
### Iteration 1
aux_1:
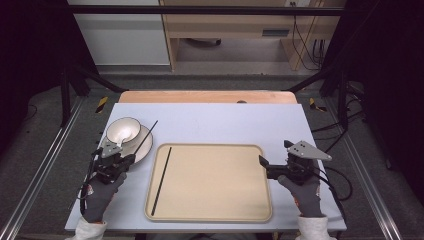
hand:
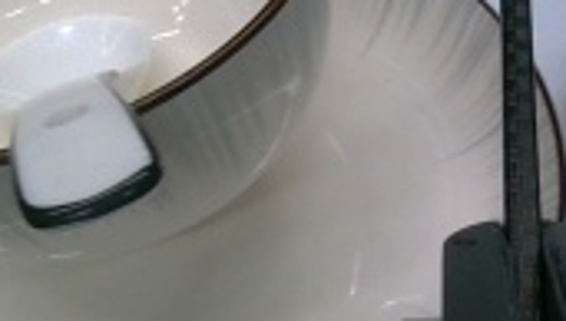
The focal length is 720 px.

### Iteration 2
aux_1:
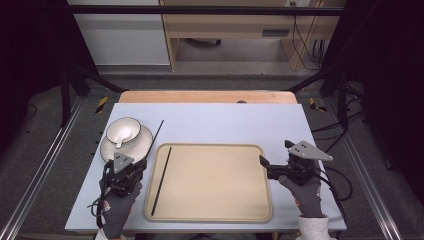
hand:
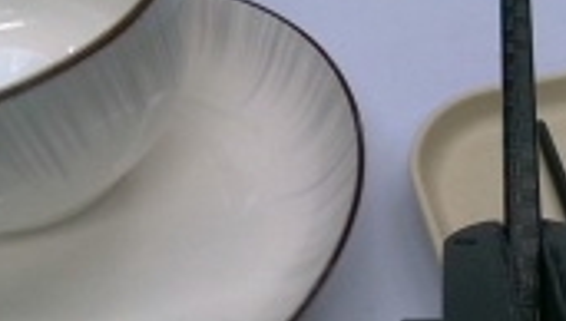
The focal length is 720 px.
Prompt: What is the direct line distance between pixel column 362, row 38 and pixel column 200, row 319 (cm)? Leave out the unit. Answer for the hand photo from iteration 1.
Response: 9.1

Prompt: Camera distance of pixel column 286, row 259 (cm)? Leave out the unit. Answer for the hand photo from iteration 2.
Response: 20.2

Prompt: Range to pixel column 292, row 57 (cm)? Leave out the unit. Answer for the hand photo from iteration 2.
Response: 23.8

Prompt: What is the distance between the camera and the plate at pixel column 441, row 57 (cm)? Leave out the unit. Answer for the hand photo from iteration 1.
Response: 19.4

